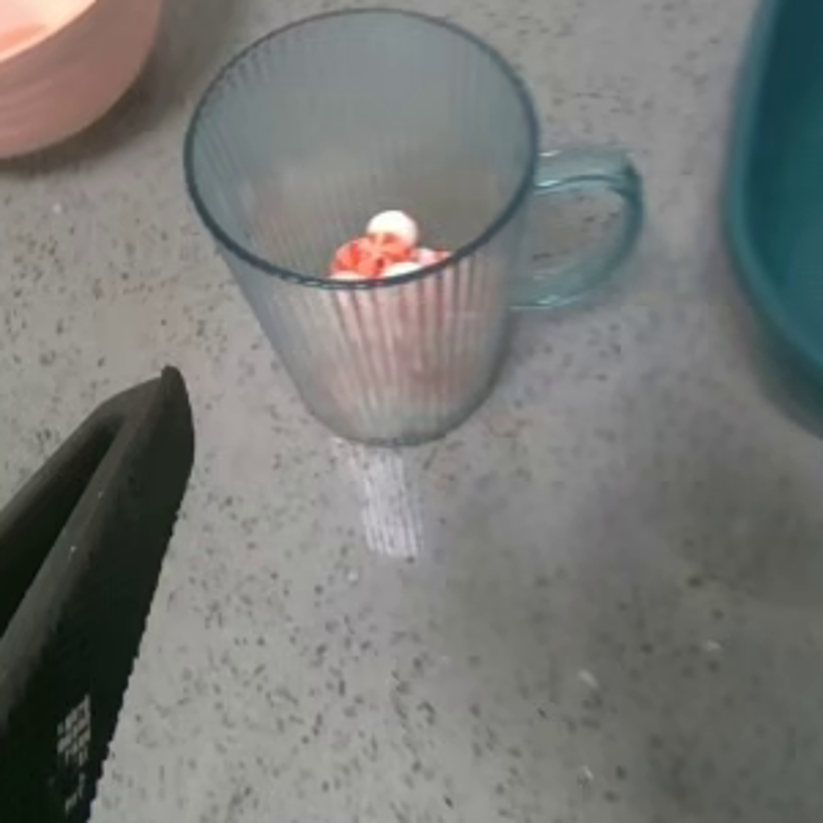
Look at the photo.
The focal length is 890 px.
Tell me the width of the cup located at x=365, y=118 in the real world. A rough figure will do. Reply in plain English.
Best guess: 10 centimeters.
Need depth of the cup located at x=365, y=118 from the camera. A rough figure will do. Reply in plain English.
I'd say 25 centimeters.
